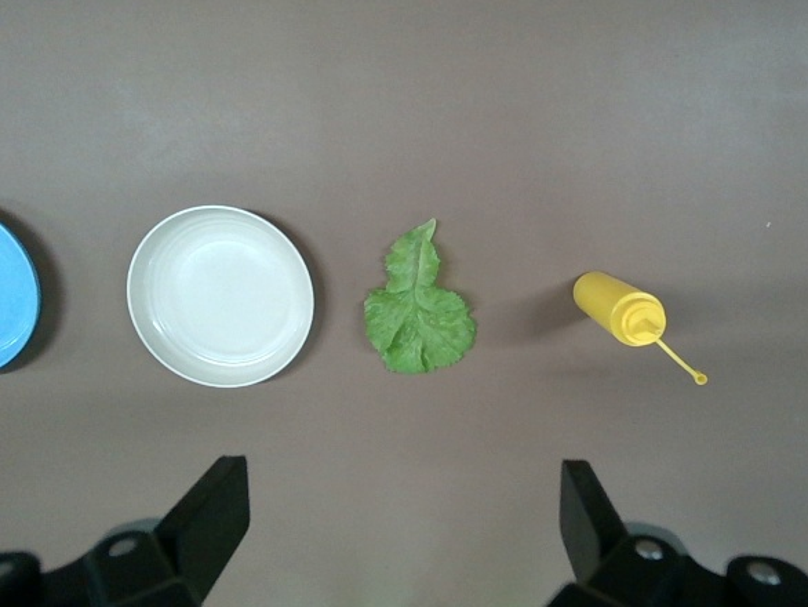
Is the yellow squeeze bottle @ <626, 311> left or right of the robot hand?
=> Right, that's it.
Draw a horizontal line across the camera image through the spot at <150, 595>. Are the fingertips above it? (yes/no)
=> Yes.
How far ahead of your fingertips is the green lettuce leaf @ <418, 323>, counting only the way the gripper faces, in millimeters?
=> 417 millimeters from the fingertips.
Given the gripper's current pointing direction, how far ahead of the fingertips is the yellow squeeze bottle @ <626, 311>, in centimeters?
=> The yellow squeeze bottle @ <626, 311> is 28.5 centimeters ahead.
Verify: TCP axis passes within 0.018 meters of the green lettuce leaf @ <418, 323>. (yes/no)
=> no
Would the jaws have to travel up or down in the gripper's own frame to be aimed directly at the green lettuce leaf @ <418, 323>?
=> For pointing at the green lettuce leaf @ <418, 323>, the required vertical shift in the tool frame is down.
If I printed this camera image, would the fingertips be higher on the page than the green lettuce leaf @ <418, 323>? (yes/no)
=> No.
